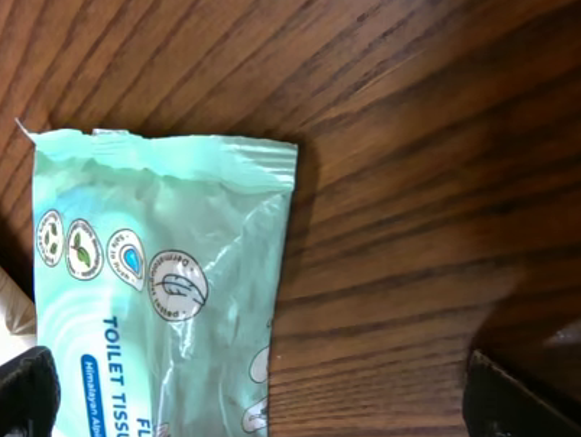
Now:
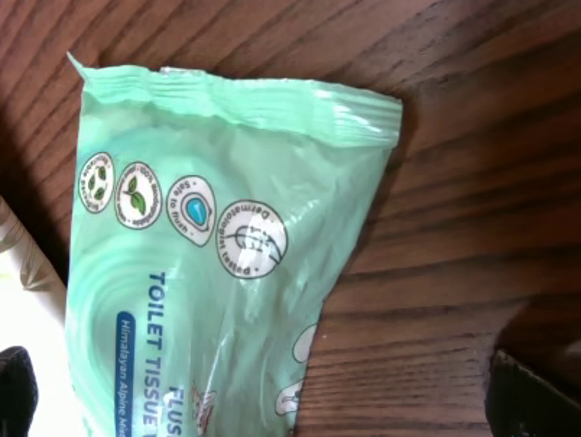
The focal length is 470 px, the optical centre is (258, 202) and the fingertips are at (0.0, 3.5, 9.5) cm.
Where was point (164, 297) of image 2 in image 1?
[119, 339]
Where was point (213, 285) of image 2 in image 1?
[153, 327]
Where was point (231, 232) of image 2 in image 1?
[159, 280]
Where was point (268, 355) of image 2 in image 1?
[221, 381]
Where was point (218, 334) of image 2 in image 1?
[160, 372]
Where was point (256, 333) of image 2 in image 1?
[197, 366]
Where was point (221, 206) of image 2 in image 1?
[149, 256]
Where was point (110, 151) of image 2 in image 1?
[58, 208]
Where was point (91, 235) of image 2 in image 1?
[51, 286]
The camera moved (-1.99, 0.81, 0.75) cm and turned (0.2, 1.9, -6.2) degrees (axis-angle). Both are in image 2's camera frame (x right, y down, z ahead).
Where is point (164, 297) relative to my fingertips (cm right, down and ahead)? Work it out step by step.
In image 1: (119, 339)
Lens distortion: small
Without the rotation = (119, 339) rotated by (-0.2, -1.9, 6.2) degrees = (87, 325)
Disparity in x = 87 - 164 = -77 px
Pixels from centre = 87 - 258 = -171 px
Depth = (focal length × move right - pixels from centre × move ahead) / disparity = (470 × (-1.99) - (-171) × 0.75) / (-77) = (-935.3 - (-128.25)) / (-77) = -807.05 / (-77) = 10.5 cm
Right of the camera = (x - centre x) × depth / focal length = (164 - 258) × 10.5 / 470 = -2.1 cm
Down from the camera = (y - centre y) × depth / focal length = (297 - 202) × 10.5 / 470 = 2.1 cm
Offset = (right, down, depth) - fingertips = (-2.1, 2.1, 10.5) - (0.0, 3.5, 9.5) = (-2.1, -1.4, 1.0) cm
Between the fingers? maybe
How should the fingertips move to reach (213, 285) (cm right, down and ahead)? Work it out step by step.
In image 1: (153, 327)
Lens distortion: small
Without the rotation = (153, 327) rotated by (-0.2, -1.9, 6.2) degrees = (123, 317)
Disparity in x = 123 - 213 = -90 px
Pixels from centre = 123 - 258 = -135 px
Depth = (focal length × move right - pixels from centre × move ahead) / disparity = (470 × (-1.99) - (-135) × 0.75) / (-90) = (-935.3 - (-101.25)) / (-90) = -834.05 / (-90) = 9.3 cm
Right of the camera = (x - centre x) × depth / focal length = (213 - 258) × 9.3 / 470 = -0.9 cm
Down from the camera = (y - centre y) × depth / focal length = (285 - 202) × 9.3 / 470 = 1.6 cm
Offset = (right, down, depth) - fingertips = (-0.9, 1.6, 9.3) - (0.0, 3.5, 9.5) = (-0.9, -1.9, -0.2) cm
Between the fingers? maybe
